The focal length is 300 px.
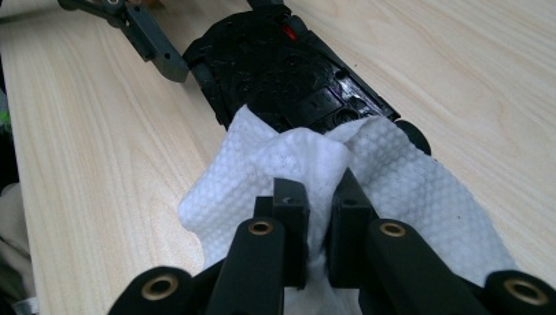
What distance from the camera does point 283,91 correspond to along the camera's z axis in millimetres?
133

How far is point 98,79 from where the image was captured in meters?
0.22

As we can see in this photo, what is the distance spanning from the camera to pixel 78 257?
0.15 m

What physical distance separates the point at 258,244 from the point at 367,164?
4.7cm

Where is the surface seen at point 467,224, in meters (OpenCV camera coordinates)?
(0.059, 0.021, 0.091)

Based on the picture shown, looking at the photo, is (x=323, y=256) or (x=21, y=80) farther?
(x=21, y=80)

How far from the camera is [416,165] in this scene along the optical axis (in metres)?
0.10

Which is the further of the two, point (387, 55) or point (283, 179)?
point (387, 55)

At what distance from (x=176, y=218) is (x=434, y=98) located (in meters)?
0.16

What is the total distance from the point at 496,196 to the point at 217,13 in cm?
22.5

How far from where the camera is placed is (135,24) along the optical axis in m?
0.15

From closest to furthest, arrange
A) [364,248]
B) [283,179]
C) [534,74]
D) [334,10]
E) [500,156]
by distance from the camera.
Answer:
1. [364,248]
2. [283,179]
3. [500,156]
4. [534,74]
5. [334,10]

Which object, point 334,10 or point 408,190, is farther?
point 334,10

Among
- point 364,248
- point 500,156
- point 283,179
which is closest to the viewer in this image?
point 364,248

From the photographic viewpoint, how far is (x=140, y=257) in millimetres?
147

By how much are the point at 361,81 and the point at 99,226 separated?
5.99 inches

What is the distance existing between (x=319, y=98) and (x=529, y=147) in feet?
0.36

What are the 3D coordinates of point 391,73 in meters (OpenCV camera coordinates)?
(0.069, -0.051, 0.181)

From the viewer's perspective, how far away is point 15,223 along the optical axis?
24.3 centimetres

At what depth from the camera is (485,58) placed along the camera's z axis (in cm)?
17.7

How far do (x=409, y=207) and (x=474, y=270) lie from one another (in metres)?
0.03

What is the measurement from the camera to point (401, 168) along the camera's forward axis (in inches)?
3.78

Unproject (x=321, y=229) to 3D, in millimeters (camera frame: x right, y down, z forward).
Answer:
(12, 20, 82)
